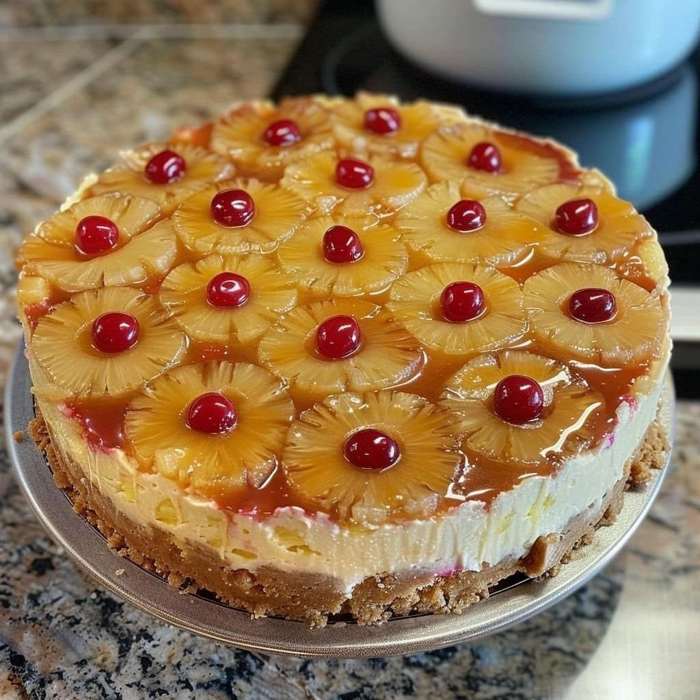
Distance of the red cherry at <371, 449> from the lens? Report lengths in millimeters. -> 500
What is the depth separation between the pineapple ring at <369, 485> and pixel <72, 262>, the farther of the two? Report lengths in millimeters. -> 101
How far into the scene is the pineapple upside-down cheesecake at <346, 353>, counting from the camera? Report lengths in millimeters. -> 546
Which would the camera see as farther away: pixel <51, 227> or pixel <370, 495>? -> pixel <51, 227>
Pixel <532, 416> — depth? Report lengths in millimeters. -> 521
